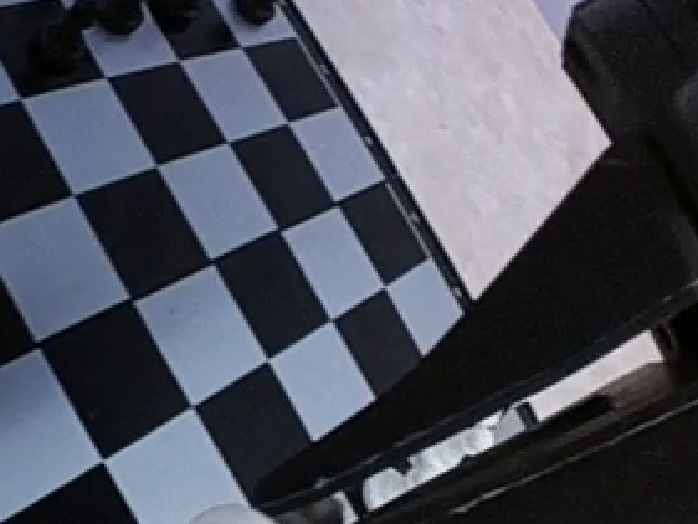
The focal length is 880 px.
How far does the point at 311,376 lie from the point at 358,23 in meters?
0.193

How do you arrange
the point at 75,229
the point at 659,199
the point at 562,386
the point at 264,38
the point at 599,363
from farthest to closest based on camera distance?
the point at 599,363 → the point at 562,386 → the point at 264,38 → the point at 75,229 → the point at 659,199

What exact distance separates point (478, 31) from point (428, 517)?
390 millimetres

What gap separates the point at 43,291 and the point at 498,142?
275mm

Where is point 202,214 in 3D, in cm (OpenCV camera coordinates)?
(-4.3, -1.4, 25.4)

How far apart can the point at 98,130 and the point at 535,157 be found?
10.66 inches

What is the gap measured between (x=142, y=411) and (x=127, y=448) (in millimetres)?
11

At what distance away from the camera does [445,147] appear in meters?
0.395

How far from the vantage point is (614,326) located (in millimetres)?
106

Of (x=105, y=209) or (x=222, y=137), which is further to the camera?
(x=222, y=137)

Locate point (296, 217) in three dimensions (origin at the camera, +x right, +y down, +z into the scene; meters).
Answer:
(-0.017, -0.014, 0.283)

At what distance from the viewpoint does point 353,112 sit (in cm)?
32.9

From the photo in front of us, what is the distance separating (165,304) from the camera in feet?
0.761

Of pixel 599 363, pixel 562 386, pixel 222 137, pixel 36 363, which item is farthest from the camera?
pixel 599 363

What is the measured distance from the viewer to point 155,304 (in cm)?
23.0

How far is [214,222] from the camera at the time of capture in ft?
0.843

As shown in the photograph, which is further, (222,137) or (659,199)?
(222,137)

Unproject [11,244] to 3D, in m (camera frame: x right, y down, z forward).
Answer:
(-0.084, -0.005, 0.207)

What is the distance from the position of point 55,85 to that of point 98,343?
0.078 metres

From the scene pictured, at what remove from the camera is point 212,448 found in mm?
224

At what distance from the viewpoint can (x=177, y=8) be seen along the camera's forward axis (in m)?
0.277

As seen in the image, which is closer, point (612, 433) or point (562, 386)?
point (612, 433)

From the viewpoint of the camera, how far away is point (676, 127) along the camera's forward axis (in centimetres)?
10.3
